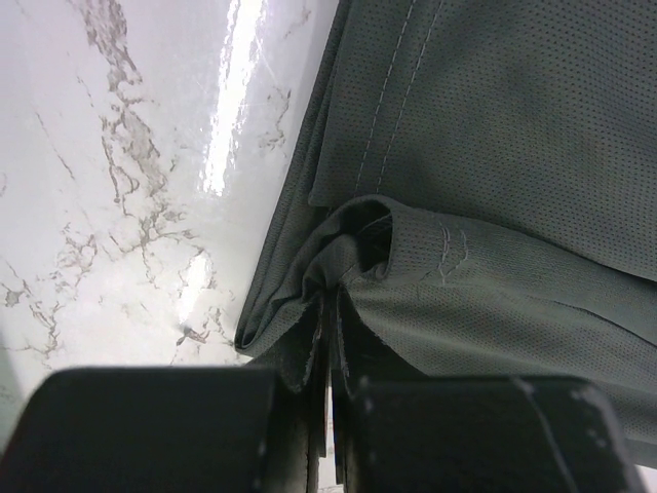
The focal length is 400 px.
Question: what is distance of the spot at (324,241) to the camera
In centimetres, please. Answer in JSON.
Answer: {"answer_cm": 13.8}

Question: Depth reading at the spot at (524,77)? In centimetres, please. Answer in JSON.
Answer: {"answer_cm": 10.5}

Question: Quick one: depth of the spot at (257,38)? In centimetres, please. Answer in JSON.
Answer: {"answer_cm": 10.1}

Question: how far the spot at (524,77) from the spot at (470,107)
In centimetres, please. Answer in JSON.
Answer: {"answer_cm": 1.5}

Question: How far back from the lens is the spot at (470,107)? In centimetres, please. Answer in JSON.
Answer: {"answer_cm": 11.1}

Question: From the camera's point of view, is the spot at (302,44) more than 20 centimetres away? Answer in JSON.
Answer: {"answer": false}

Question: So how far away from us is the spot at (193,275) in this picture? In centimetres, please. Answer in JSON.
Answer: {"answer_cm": 15.0}

